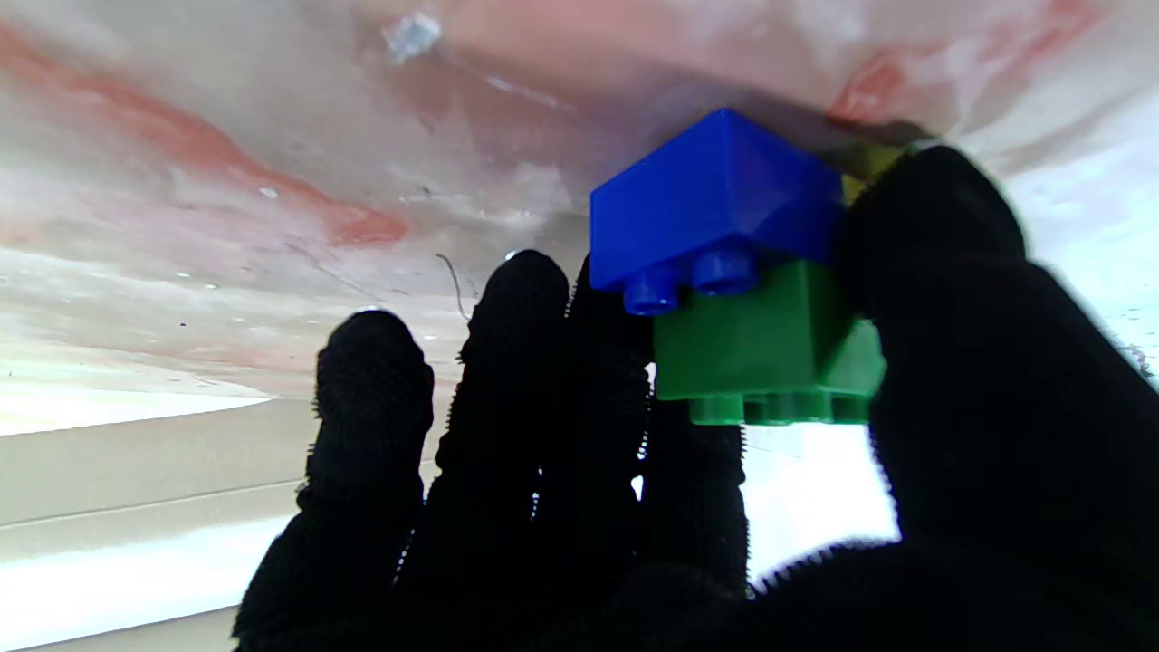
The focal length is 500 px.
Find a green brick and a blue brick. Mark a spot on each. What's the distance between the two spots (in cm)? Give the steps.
Green brick: at (766, 351), depth ≈ 7.6 cm
Blue brick: at (722, 206), depth ≈ 6.8 cm
Gap across the image ≈ 2.2 cm
Depth gap = 7.6 − 6.8 = 0.8 cm
Distance = √(gap across the image² + depth gap²) = √(2.2² + 0.8²) = 2.3 cm
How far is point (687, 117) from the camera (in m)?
0.07
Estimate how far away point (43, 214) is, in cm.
10.2
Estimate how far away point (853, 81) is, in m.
0.07
